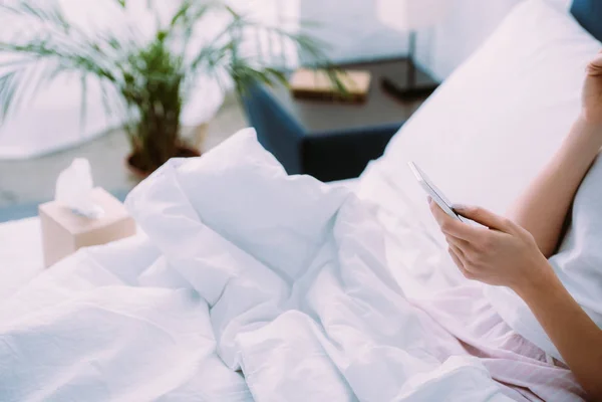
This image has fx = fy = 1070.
Operator: Please give distance of the tissue box at column 82, row 227 from the point at column 488, row 336. Tell me briefly.
Robot: Roughly 0.66 m.
Operator: Need to know the nearer one: the white tissue or the smartphone. Tell me briefly.
Robot: the smartphone
Operator: Range to the tissue box? Answer in a sentence.
Robot: It's 1.72 m away.
Operator: Please determine how far apart the white tissue at column 77, row 189 and the plant pot at column 147, row 173 are. Tell me briefly.
Robot: roughly 0.67 m
Operator: The plant pot is how far from the camera? Tell me briefly.
Robot: 2.43 m.
Operator: Compute the depth of the point at column 328, row 236 in camera coordinates. Tell me briefly.
Robot: Depth: 1.59 m.
